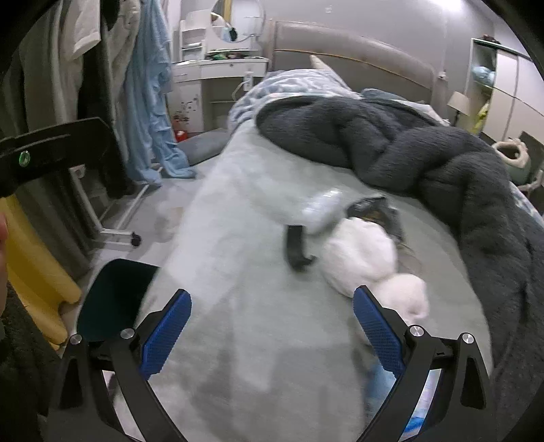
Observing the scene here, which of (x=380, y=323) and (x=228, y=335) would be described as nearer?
(x=380, y=323)

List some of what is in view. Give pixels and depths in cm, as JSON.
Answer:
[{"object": "tissue", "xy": [360, 255], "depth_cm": 16.2}, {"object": "bottle", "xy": [321, 205], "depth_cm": 22.1}]

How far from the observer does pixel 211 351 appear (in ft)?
0.449

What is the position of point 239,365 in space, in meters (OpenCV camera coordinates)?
(-0.024, 0.102, 0.131)

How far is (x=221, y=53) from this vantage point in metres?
1.179

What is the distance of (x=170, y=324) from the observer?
8.1cm

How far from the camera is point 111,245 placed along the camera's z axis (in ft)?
2.409

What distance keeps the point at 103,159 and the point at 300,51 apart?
1.473 meters

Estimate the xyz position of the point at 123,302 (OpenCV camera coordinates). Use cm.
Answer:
(-33.5, 16.6, 36.3)

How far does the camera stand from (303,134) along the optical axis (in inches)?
13.72

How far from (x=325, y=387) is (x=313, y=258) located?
0.113m

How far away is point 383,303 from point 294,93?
46.6cm

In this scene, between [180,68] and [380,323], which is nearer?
[380,323]

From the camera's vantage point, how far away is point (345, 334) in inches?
5.94

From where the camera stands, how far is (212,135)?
1.380m

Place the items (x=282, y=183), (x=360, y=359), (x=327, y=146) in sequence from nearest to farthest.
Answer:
(x=360, y=359) < (x=282, y=183) < (x=327, y=146)

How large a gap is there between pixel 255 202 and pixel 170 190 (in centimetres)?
94.5

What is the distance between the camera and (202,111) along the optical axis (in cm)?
137.3
